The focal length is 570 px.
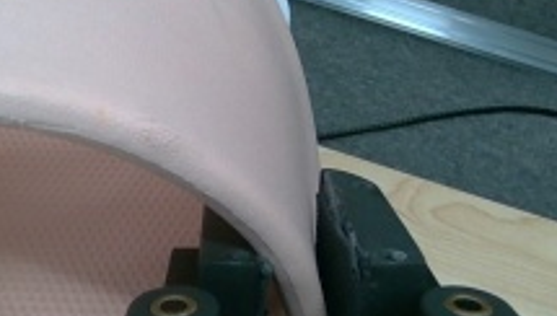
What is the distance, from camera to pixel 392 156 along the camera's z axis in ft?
3.577

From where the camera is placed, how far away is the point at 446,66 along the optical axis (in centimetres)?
118.7

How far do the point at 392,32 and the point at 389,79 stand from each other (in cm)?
11.4

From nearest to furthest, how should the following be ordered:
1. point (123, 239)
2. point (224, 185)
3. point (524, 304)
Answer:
point (224, 185) → point (123, 239) → point (524, 304)

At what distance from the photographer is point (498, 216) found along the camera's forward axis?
34.5cm

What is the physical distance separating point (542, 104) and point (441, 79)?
209 mm

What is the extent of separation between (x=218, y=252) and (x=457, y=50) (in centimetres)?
121.1

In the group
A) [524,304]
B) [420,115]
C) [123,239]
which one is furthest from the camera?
[420,115]

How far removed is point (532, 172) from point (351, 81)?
38.8cm

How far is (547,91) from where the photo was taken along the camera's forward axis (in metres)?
1.190

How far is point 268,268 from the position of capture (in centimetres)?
7.9

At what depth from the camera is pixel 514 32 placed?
1.239 m

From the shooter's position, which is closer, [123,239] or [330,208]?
[330,208]

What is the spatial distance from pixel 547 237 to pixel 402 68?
863mm

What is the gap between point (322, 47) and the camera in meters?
1.169

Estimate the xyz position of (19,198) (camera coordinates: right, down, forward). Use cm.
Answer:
(-7.6, 1.2, 15.9)

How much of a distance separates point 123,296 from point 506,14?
1.276 m

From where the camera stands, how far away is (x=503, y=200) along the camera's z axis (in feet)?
3.538

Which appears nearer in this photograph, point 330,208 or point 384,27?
point 330,208

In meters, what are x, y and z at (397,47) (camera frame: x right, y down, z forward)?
(0.242, -0.225, 1.190)

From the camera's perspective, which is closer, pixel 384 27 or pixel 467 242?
pixel 467 242

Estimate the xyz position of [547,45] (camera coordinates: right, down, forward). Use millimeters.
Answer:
(566, -236, 1237)

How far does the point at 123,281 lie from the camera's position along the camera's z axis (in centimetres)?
14.9
